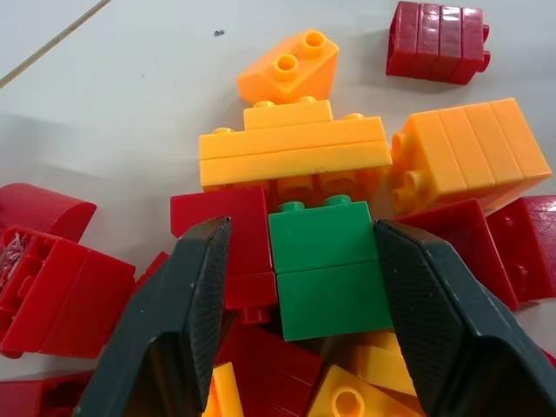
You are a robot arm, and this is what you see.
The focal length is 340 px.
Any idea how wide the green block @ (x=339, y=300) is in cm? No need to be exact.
2 centimeters.

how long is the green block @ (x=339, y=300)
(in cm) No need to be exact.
3 centimeters.

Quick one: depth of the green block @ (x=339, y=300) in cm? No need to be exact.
9 centimeters.

